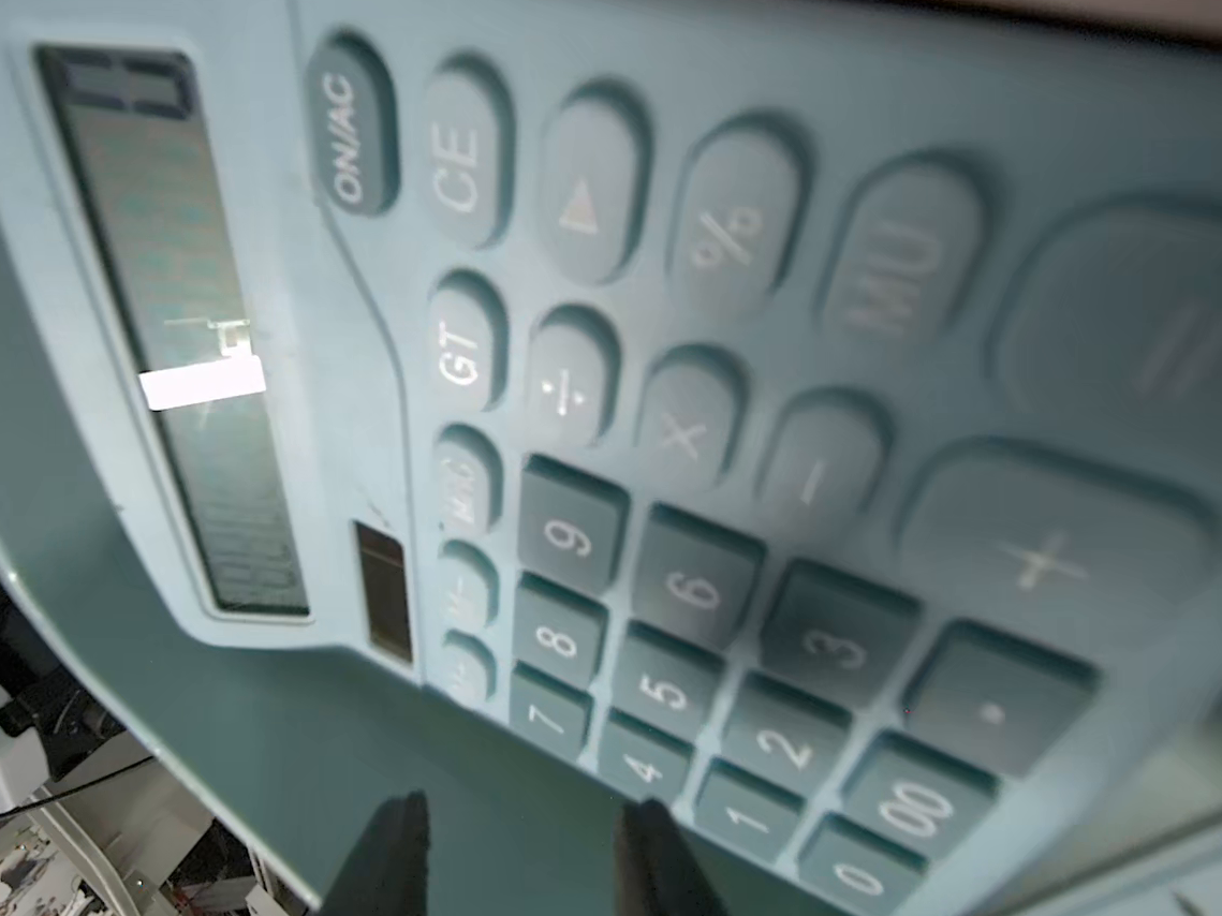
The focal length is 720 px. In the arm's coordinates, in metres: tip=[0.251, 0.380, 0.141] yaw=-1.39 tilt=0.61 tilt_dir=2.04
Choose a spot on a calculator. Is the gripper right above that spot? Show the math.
Calculator: at (798, 382)
Spot straight below the gripper: (616, 703)
Gap right in the picture: about 0.014 m
Gap up in the picture: about 0.057 m
Picture right, in the arm's axes = (cos(yaw), sin(yaw)) = (cos(-1.39), sin(-1.39)) = (0.180, -0.984)
Picture up, in the arm's axes = (-sin(yaw), cos(yaw)) = (0.984, 0.180)
Move = gap right * picture right + gap up * picture up = 0.014 * (0.180, -0.984) + 0.057 * (0.984, 0.180) = (0.059, -0.004) m
New position = tip + move = (0.251, 0.380) + (0.059, -0.004) = (0.310, 0.376) m
Distance to move = sqrt(0.059^2 + (-0.004)^2) = 0.059 m
Lined up (within 0.02 m)? 0.059 >= 0.02, so no
